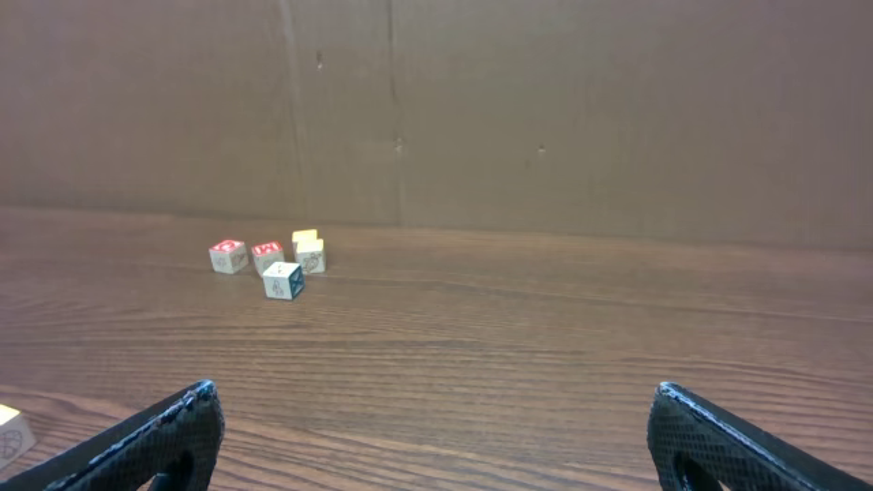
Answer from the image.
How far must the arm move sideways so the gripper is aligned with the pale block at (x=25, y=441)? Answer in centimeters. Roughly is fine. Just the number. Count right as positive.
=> -29
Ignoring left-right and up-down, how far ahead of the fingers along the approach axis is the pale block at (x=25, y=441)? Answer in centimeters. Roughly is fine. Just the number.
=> 15
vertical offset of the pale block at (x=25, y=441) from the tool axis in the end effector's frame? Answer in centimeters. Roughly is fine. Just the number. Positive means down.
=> 18
